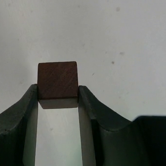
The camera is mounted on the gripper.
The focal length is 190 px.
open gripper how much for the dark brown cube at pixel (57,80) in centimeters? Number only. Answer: 2.9
